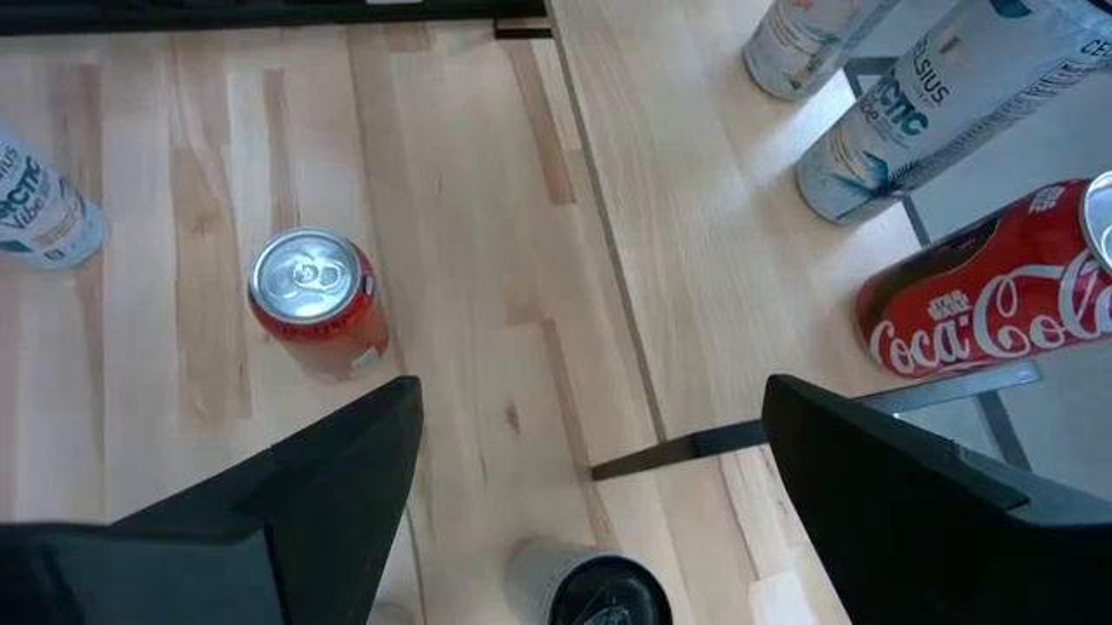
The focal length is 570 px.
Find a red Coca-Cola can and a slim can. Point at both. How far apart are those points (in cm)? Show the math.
Red Coca-Cola can: pixel (998, 297), depth ≈ 23.0 cm
Slim can: pixel (1010, 51), depth ≈ 21.5 cm
Gap across the image ≈ 9.5 cm
Depth gap = 23.0 - 21.5 = 1.5 cm
Total distance = sqrt(gap across the image^2 + depth gap^2) = sqrt(9.5^2 + 1.5^2) = 9.6 cm
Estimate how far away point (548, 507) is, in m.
0.393
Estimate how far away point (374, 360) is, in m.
0.382
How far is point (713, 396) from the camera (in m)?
0.284
